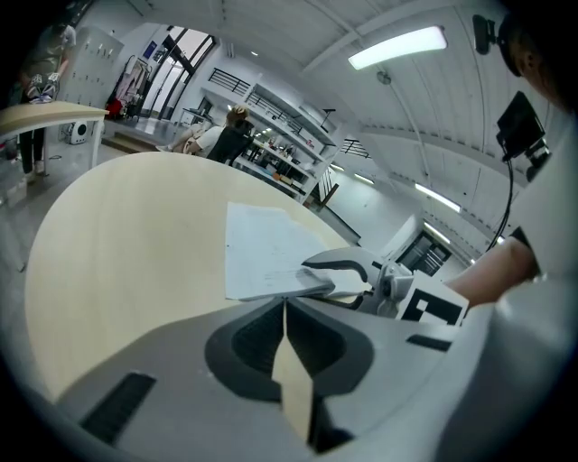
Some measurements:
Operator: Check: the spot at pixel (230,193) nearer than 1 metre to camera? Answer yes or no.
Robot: yes
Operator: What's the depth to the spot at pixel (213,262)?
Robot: 0.18 metres
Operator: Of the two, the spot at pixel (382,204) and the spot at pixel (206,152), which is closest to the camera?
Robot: the spot at pixel (206,152)
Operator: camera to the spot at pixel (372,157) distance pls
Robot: 3.20 metres
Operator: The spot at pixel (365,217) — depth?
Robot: 5.11 metres
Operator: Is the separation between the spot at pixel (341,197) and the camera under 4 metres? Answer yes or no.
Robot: no
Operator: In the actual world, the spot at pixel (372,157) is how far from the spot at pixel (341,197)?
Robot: 2.98 metres
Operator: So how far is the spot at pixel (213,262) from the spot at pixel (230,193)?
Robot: 0.28 metres
